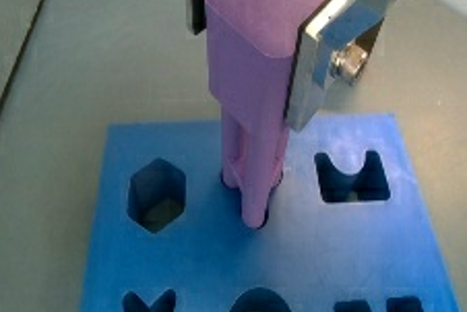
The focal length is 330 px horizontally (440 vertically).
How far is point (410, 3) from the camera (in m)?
0.398
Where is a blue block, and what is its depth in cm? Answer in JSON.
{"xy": [346, 246], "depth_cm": 20.9}
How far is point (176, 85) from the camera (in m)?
0.331
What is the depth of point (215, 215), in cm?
21.7
